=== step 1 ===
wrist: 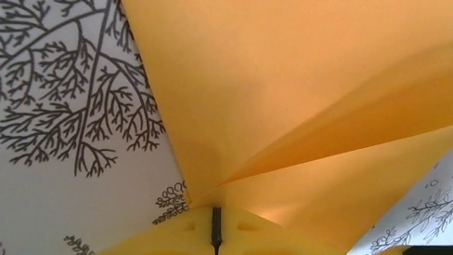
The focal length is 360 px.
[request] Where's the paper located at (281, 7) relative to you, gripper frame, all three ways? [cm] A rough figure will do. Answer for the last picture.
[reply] right by 1 centimeter / up by 5 centimeters / forward by 1 centimeter
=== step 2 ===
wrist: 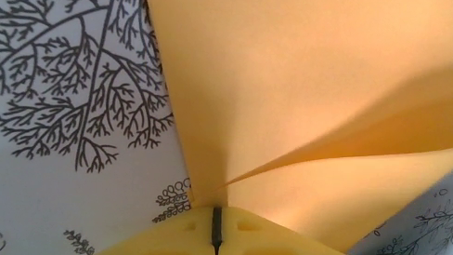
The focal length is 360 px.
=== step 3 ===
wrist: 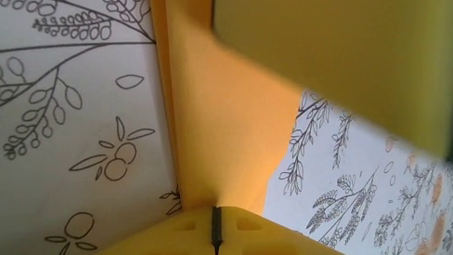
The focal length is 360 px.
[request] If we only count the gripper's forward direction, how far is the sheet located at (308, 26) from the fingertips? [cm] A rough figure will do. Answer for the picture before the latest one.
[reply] about 1 centimeter
